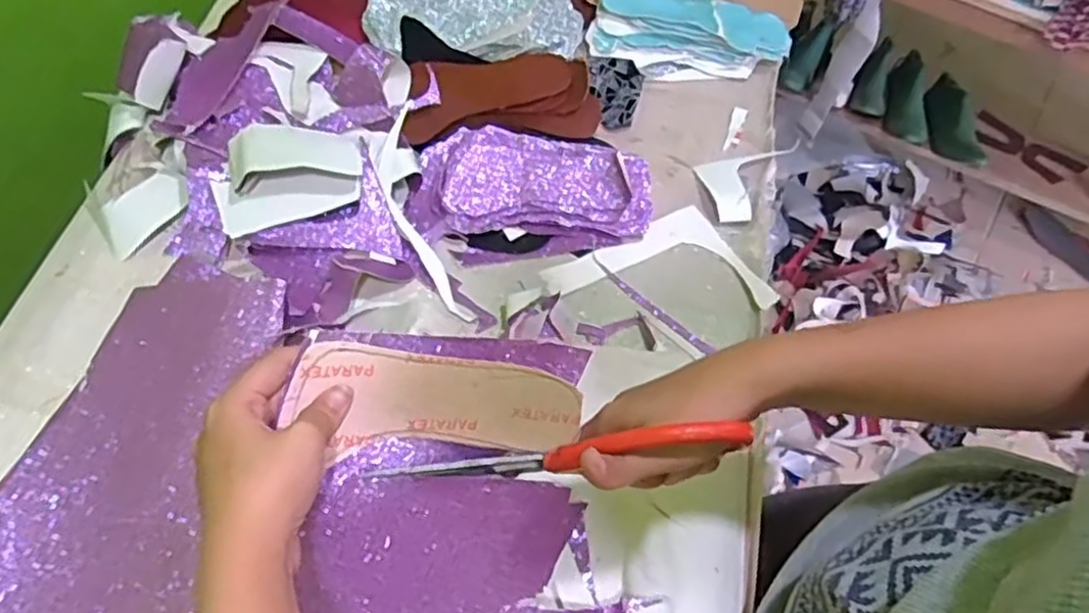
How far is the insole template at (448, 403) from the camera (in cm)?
38.5
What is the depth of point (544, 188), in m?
0.62
